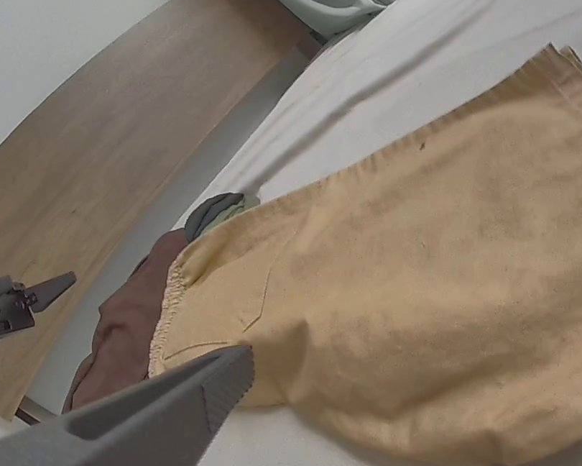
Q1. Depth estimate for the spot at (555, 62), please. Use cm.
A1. 19.8 cm

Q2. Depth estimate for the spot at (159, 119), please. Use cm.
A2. 104.7 cm

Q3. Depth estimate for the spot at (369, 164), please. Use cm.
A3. 32.8 cm

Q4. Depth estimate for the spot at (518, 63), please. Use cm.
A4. 25.9 cm

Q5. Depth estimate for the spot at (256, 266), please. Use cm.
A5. 33.1 cm

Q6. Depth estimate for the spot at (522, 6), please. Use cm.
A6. 32.0 cm

